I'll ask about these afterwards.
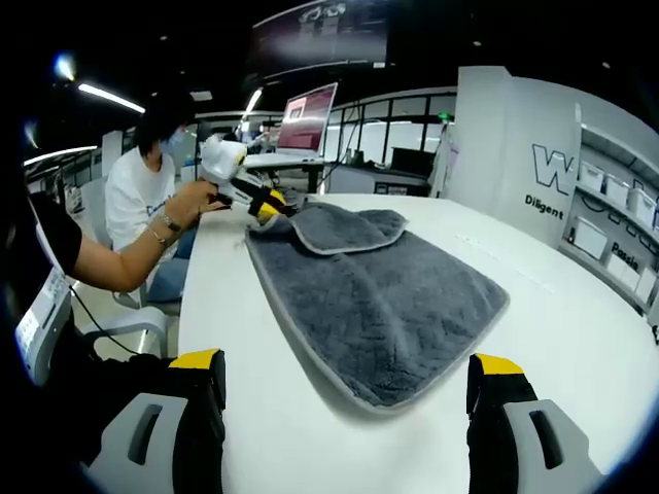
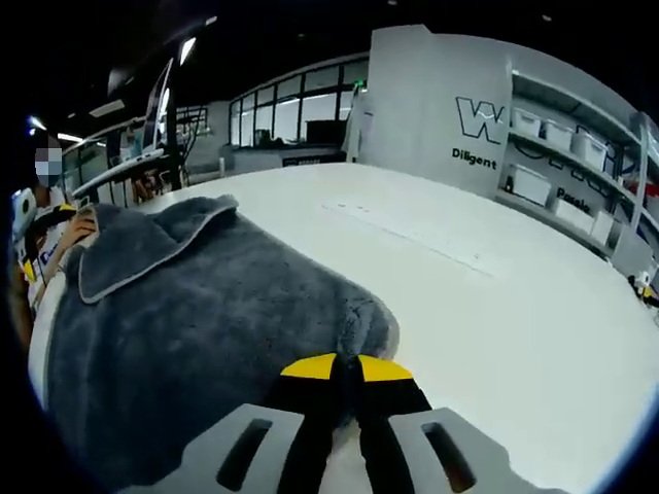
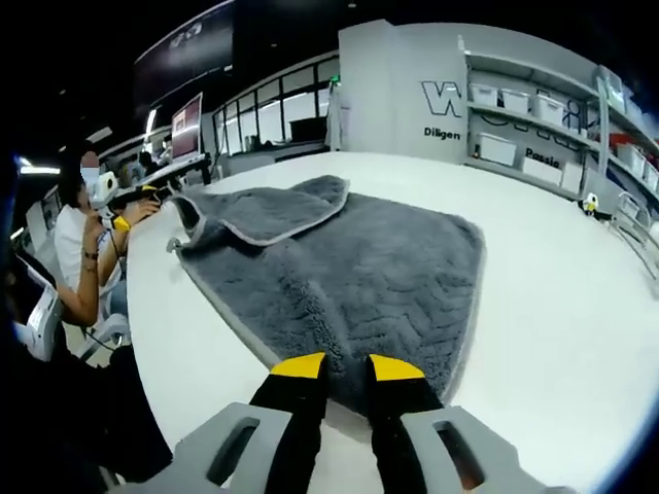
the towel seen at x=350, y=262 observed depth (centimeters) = 22.0
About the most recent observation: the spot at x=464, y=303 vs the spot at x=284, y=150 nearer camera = spot at x=464, y=303
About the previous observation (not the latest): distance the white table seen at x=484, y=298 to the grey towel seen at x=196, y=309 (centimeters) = 25.2
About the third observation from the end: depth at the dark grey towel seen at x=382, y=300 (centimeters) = 22.7
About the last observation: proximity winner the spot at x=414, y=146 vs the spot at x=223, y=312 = spot at x=223, y=312
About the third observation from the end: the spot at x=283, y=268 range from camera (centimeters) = 27.3
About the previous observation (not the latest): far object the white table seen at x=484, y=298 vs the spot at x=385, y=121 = spot at x=385, y=121
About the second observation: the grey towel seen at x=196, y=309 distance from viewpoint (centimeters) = 12.9
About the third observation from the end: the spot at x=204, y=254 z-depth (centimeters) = 29.7
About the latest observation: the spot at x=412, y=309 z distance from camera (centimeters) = 16.2
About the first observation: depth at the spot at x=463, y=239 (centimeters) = 49.5
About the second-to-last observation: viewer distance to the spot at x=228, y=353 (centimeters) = 10.6
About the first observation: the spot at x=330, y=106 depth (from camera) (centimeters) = 51.0
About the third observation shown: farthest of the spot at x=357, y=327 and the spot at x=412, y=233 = spot at x=412, y=233
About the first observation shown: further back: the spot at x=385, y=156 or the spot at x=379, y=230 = spot at x=385, y=156
